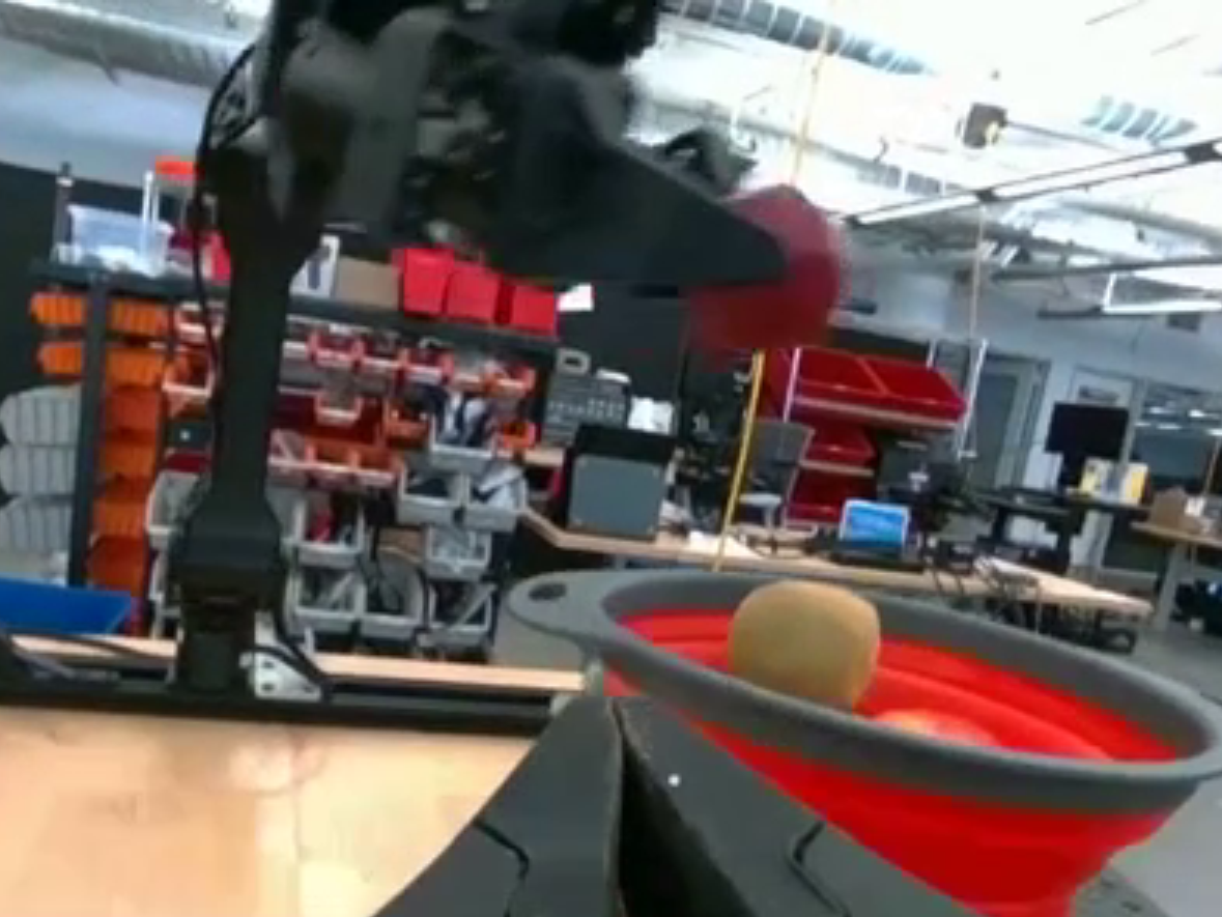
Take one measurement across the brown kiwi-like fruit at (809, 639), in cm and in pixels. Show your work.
Actual size ≈ 4.7 cm
Opposite edges: (736, 617), (876, 659)
Size in pixels = √((876 - 736)² + (659 - 617)²) = 146 px
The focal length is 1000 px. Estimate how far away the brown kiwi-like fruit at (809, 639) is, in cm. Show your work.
Depth = focal length · actual size / size in pixels = 1000 · 4.7 / 146 = 32.2 cm
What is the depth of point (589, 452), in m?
2.481
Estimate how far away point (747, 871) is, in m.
0.066
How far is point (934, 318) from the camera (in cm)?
561.5
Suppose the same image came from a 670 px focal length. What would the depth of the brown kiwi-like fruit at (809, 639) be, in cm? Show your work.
Depth = focal length · actual size / size in pixels = 670 · 4.7 / 146 = 21.6 cm
